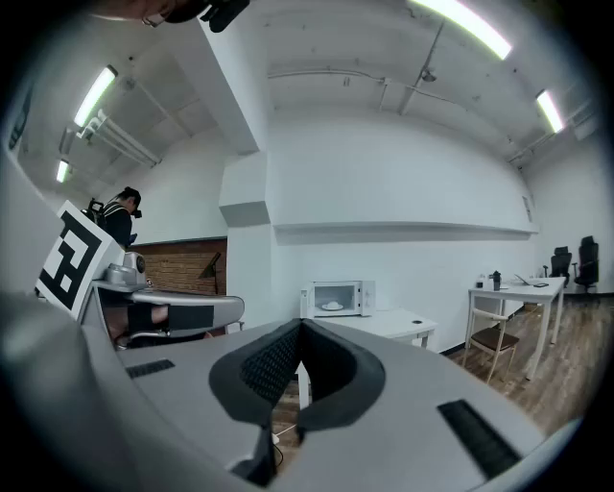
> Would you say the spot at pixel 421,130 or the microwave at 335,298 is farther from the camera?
spot at pixel 421,130
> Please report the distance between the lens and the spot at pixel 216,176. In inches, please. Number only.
51.1
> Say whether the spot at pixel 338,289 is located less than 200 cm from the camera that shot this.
yes
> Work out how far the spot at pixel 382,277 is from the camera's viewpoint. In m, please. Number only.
1.187
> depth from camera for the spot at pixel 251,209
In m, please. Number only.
1.045
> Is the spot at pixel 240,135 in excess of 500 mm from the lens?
yes
